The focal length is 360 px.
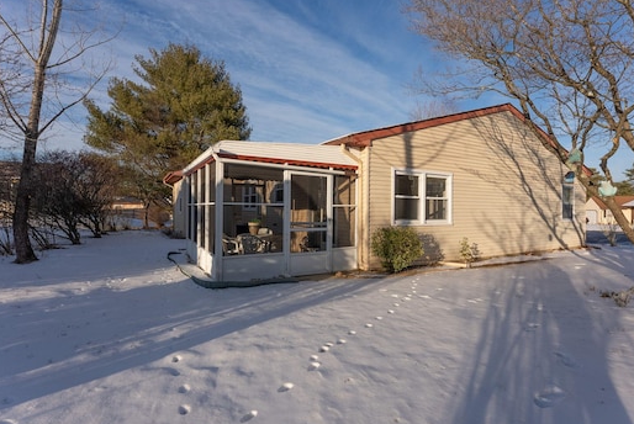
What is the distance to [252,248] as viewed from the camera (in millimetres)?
7271

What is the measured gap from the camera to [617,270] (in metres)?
8.14

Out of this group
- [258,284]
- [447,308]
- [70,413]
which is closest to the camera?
[70,413]

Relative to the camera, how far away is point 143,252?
37.1 ft

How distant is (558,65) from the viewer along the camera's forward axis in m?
5.51

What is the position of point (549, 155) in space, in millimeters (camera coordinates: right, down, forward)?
(7737, -1863, 11678)

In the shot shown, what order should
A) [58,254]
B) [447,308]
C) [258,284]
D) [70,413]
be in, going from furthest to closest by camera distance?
[58,254] → [258,284] → [447,308] → [70,413]

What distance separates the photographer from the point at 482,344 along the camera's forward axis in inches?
147

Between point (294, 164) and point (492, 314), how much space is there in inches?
172

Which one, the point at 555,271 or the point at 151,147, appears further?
the point at 151,147

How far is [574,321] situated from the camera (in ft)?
14.7

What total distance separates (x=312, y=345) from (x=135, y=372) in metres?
1.61

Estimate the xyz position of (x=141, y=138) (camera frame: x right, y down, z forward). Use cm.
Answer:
(-927, -388, 1927)

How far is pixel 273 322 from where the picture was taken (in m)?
4.46

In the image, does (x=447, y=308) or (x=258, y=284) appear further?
(x=258, y=284)

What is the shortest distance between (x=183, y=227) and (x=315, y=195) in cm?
1002

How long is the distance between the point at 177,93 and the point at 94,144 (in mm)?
5256

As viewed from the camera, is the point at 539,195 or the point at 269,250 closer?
the point at 269,250

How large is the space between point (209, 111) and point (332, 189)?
14835 mm

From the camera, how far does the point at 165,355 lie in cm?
347

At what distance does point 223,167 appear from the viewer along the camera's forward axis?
22.0ft

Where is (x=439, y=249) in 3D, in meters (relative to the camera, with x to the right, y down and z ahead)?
(3.16, 0.97, 9.15)

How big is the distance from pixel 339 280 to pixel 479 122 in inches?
252
